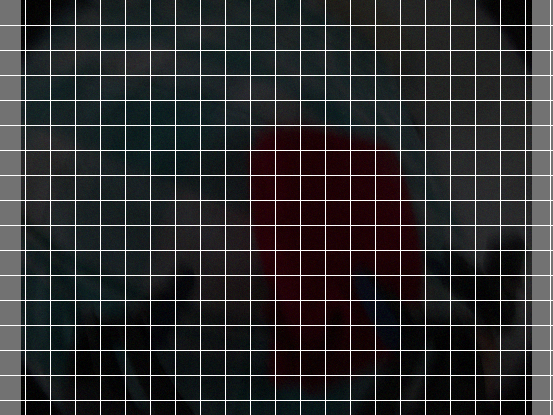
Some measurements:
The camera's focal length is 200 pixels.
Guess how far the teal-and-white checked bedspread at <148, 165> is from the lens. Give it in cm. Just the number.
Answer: 11.4
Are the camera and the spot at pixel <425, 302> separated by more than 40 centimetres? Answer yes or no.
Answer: No.
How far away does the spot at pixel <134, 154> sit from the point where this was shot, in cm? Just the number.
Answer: 11.0
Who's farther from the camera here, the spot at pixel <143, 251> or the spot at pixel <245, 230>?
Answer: spot at pixel <245, 230>
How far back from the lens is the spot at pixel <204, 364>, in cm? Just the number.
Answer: 8.9
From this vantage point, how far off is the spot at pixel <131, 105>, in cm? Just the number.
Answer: 11.8
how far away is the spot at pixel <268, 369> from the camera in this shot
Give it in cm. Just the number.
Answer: 10.5
